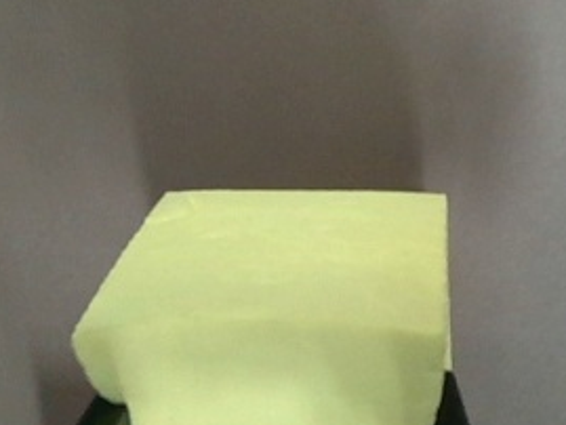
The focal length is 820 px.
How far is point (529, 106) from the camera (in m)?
0.196
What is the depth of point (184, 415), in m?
0.134
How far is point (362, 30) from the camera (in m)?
0.201
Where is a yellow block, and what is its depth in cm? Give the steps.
Location: (266, 329)
Endpoints: (127, 406), (436, 406)
Size in pixels = 436 - 127 = 309 px
Real size ~ 5.1 cm
Distance from the camera = focal length * real size / size in pixels = 820 * 5.1 / 309 = 13.5 cm
